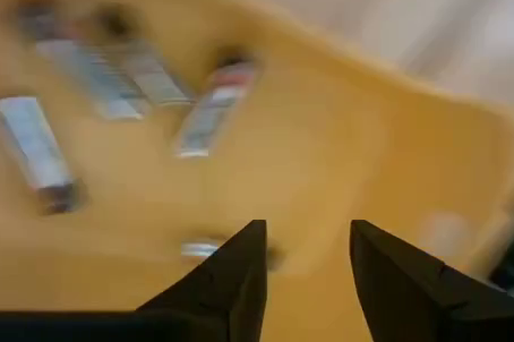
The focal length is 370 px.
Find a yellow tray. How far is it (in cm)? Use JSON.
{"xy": [348, 145], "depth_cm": 20.3}
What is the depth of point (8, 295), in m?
0.174
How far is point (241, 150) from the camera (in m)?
0.182
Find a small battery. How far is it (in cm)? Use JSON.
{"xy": [16, 112], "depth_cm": 14.1}
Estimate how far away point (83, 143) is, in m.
0.156
